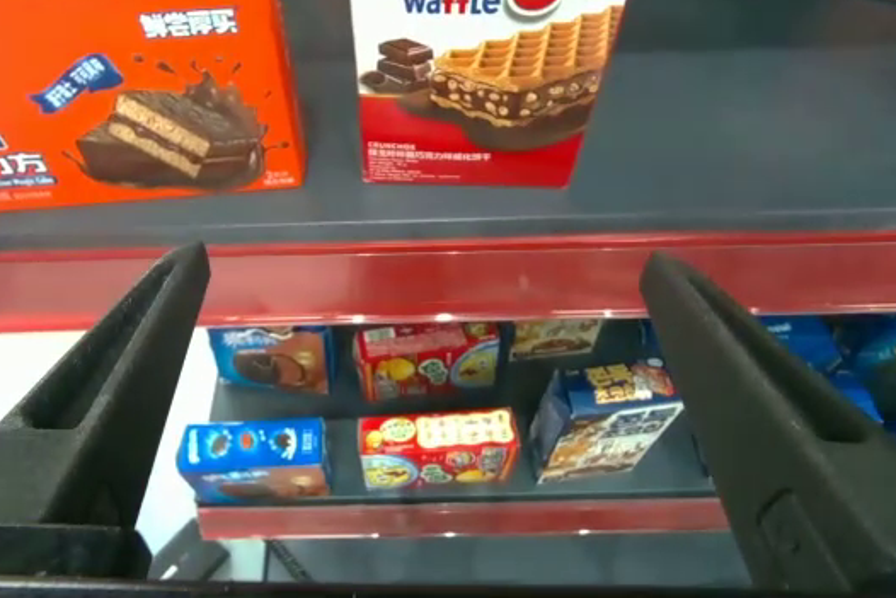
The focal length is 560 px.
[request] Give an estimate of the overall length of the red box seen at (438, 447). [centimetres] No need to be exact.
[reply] 14
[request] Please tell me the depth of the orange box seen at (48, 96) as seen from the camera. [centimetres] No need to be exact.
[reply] 21
